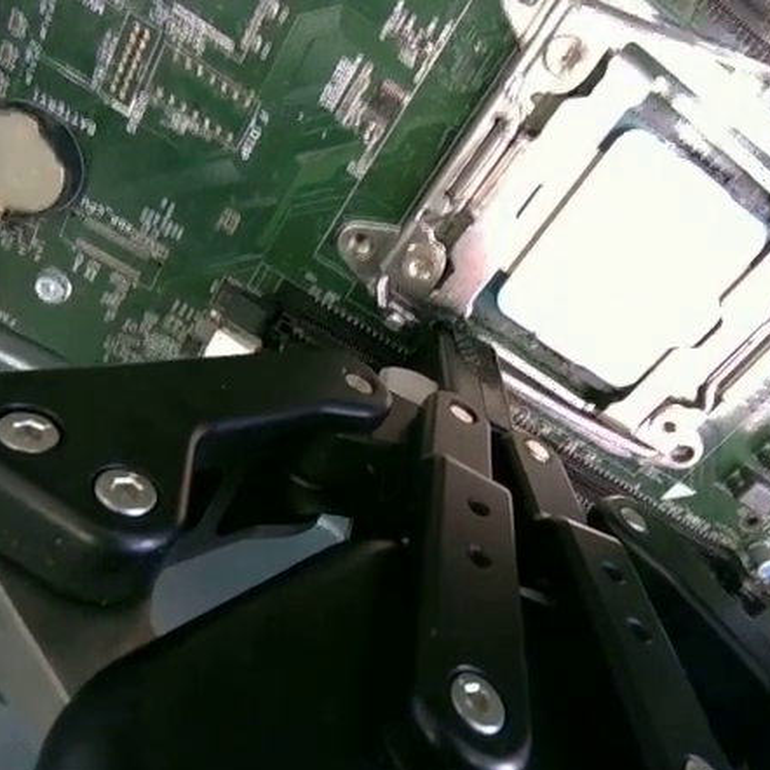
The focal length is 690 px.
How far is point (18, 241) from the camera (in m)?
0.150
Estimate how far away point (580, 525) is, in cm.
10.6
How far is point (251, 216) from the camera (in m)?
0.146
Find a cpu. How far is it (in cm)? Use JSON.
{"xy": [636, 253], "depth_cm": 13.9}
